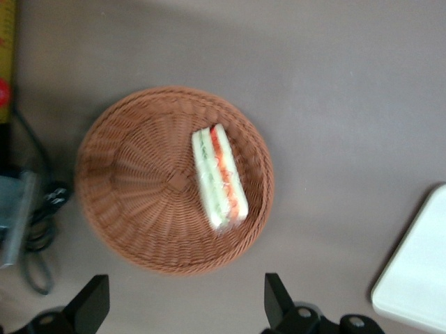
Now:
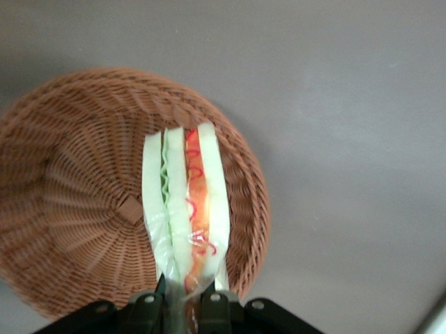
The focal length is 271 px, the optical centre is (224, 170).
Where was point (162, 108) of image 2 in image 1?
[199, 109]
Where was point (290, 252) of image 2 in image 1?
[289, 208]
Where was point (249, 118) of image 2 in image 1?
[256, 113]
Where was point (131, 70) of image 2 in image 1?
[180, 87]
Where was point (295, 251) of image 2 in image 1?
[293, 207]
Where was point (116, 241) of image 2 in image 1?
[166, 205]
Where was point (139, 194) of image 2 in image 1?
[182, 170]
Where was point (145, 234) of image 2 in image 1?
[188, 198]
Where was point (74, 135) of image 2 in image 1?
[136, 132]
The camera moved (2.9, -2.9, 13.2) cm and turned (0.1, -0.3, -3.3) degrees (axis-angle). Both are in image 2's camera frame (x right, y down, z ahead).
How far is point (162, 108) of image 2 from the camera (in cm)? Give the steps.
Match in image 1: (199, 109)
Lens distortion: small
Corrected for the turn = (199, 109) rotated by (-0.1, 0.3, 3.3) degrees = (204, 108)
Parallax in x = 204 - 162 = 42 px
Pixels from centre = 204 - 224 = -20 px
Depth = (focal length * move right - pixels from centre * move ahead) / parallax = (271 * 2.9 - (-20) * 13.2) / 42 = (785.9 - (-264)) / 42 = 1049.9 / 42 = 25.0 cm
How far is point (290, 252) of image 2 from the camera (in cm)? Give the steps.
Match in image 1: (289, 208)
Lens distortion: small
Corrected for the turn = (289, 208) rotated by (-0.1, 0.3, 3.3) degrees = (288, 212)
Parallax in y = 212 - 252 = -40 px
Pixels from centre = 212 - 170 = 42 px
Depth = (focal length * move down - pixels from centre * move ahead) / parallax = (271 * (-2.9) - 42 * 13.2) / (-40) = (-785.9 - 554.4) / (-40) = -1340.3 / (-40) = 33.5 cm
